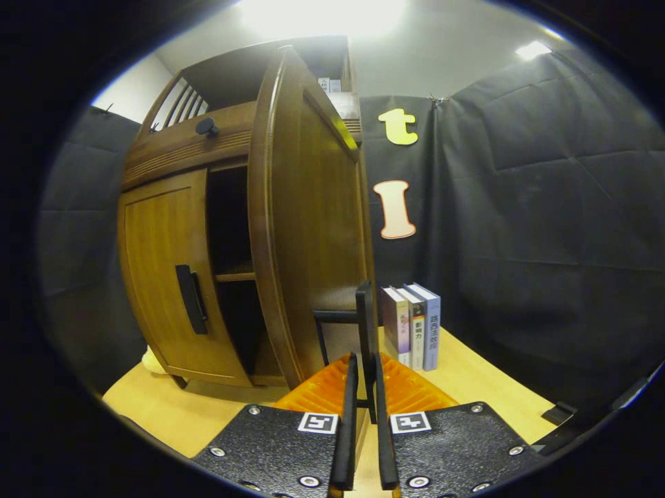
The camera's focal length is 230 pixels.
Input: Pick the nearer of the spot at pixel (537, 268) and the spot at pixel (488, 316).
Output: the spot at pixel (537, 268)
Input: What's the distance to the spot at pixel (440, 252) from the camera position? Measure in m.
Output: approx. 0.95 m
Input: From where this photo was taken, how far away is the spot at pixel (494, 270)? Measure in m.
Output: approx. 0.63 m
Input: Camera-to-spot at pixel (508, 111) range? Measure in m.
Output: approx. 0.47 m
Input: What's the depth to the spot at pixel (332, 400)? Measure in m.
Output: approx. 0.08 m
